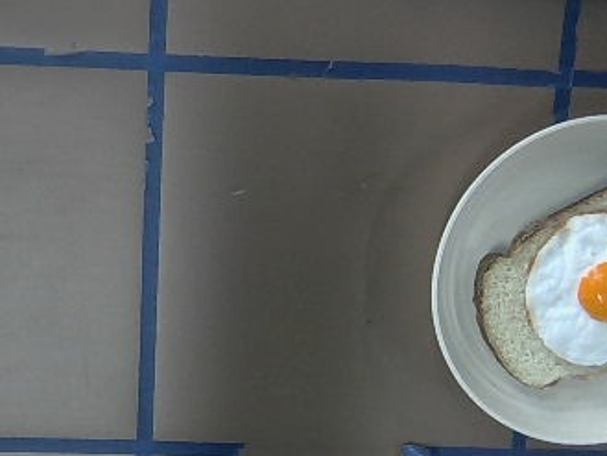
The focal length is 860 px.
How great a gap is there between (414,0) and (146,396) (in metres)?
0.284

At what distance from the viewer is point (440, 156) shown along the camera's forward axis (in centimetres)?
52.5

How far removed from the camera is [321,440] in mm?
543

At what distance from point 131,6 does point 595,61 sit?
0.272m

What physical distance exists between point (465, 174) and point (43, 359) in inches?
11.01

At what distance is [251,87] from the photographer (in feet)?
1.648

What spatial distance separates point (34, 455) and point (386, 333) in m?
0.234

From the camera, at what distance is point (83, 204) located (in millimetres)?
499

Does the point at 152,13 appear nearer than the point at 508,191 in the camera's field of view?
Yes

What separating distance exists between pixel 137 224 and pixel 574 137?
0.846 feet

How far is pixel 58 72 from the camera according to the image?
485mm

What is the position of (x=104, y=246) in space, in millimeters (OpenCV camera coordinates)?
(-119, 11, 504)

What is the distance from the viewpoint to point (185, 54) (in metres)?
0.494

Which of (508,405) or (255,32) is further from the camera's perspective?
(508,405)

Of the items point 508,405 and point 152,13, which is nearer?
point 152,13

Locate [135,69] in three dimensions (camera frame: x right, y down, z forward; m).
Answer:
(-0.097, -0.092, 0.491)

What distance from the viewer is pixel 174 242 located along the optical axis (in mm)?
510

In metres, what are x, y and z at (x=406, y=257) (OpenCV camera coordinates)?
(0.062, 0.018, 0.532)

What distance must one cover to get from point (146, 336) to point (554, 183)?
0.262m

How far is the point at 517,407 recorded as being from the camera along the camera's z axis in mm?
537

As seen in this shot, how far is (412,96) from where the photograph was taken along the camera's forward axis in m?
0.516
